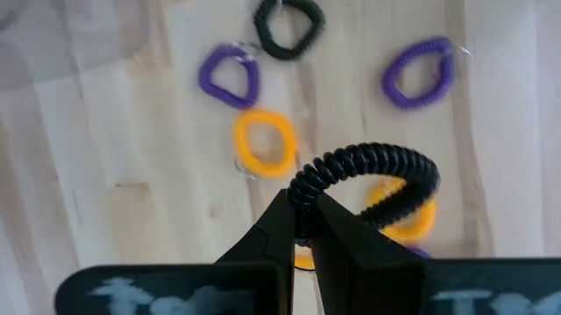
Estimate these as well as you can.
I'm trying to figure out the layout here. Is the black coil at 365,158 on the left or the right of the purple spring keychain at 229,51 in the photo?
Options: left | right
right
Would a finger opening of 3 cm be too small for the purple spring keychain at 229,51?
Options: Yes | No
Yes
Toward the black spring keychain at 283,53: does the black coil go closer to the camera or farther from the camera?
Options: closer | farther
farther
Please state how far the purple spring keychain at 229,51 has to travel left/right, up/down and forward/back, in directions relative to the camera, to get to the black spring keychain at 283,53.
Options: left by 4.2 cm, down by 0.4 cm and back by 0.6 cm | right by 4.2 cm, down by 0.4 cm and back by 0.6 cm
right by 4.2 cm, down by 0.4 cm and back by 0.6 cm
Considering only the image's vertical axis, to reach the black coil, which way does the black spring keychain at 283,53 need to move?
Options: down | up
down
